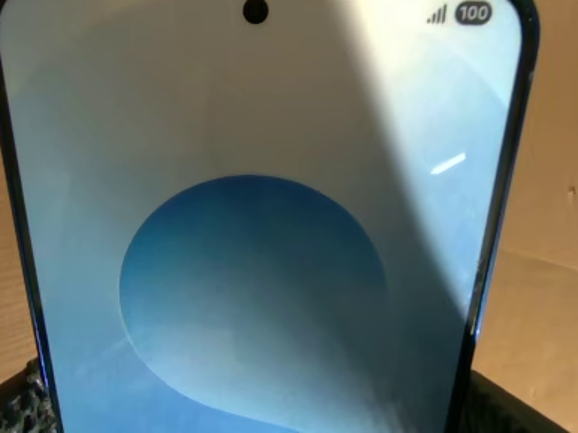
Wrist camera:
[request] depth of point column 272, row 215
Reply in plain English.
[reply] Point column 272, row 215 sits 7.6cm from the camera.
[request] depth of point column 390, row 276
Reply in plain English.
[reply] Point column 390, row 276 sits 8.0cm from the camera.
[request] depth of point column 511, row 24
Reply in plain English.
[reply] Point column 511, row 24 sits 6.7cm from the camera.
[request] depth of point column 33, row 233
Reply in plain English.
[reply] Point column 33, row 233 sits 7.5cm from the camera.
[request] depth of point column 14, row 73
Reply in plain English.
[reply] Point column 14, row 73 sits 6.7cm from the camera.
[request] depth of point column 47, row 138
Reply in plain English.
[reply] Point column 47, row 138 sits 7.0cm from the camera.
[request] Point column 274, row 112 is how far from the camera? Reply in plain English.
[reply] Point column 274, row 112 lies at roughly 7.1cm from the camera.
